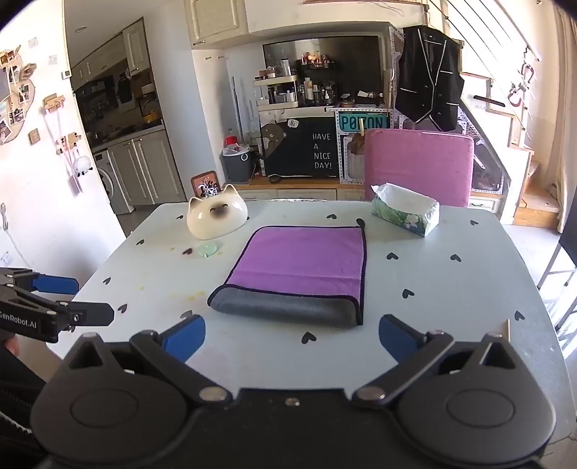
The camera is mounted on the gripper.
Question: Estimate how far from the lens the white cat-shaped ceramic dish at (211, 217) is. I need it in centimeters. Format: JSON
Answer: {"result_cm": 68.7}

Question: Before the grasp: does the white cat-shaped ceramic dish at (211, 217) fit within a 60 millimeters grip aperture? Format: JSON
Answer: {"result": false}

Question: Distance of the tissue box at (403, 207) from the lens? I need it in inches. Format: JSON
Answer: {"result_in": 24.4}

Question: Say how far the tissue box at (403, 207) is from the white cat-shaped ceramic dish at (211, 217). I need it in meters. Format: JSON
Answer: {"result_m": 0.495}

